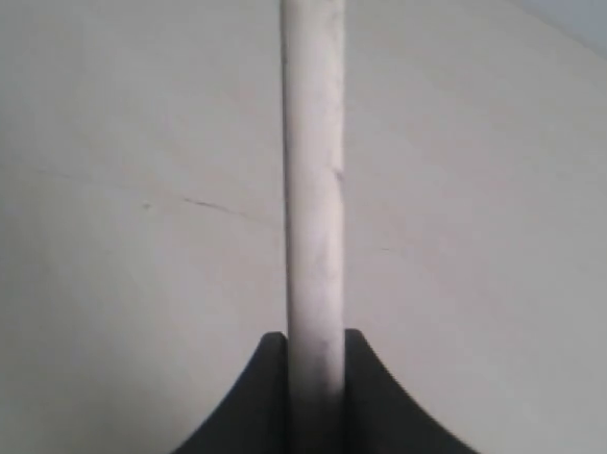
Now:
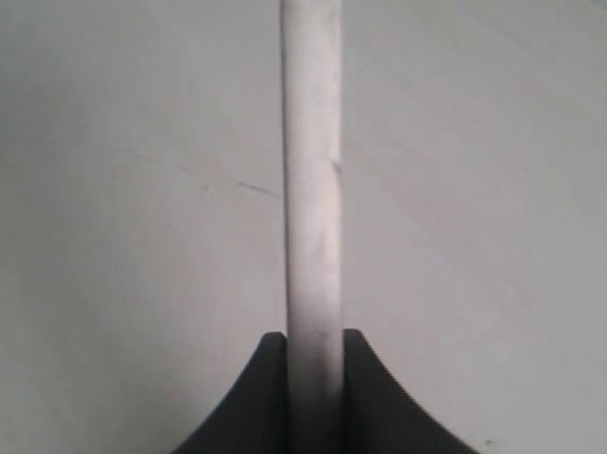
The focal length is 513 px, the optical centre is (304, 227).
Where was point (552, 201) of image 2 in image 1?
[503, 198]
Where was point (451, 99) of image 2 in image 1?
[393, 102]
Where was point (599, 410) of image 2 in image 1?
[580, 403]
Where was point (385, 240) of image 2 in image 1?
[350, 249]
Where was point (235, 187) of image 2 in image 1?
[181, 205]
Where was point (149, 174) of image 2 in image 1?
[79, 195]
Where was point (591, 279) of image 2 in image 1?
[551, 272]
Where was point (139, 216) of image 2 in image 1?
[72, 244]
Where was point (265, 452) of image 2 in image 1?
on the gripper
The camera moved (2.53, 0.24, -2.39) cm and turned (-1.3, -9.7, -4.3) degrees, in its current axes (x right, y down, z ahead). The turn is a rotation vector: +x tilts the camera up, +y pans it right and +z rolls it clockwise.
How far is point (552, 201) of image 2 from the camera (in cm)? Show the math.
Same point in image 1: (503, 198)
Lens distortion: small
With the camera's turn undone = (503, 198) rotated by (1.3, 9.7, 4.3) degrees = (614, 203)
Disparity in x = 614 - 552 = 62 px
Pixels from centre = 614 - 304 = 310 px
Depth = (focal length * move right - pixels from centre * move ahead) / disparity = (513 * 2.53 - 310 * (-2.39)) / 62 = (1297.89 - (-740.9)) / 62 = 2038.79 / 62 = 32.9 cm
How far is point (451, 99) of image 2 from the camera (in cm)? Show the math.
Same point in image 1: (393, 102)
Lens distortion: small
With the camera's turn undone = (393, 102) rotated by (1.3, 9.7, 4.3) degrees = (497, 94)
Disparity in x = 497 - 451 = 46 px
Pixels from centre = 497 - 304 = 193 px
Depth = (focal length * move right - pixels from centre * move ahead) / disparity = (513 * 2.53 - 193 * (-2.39)) / 46 = (1297.89 - (-461.27)) / 46 = 1759.16 / 46 = 38.2 cm
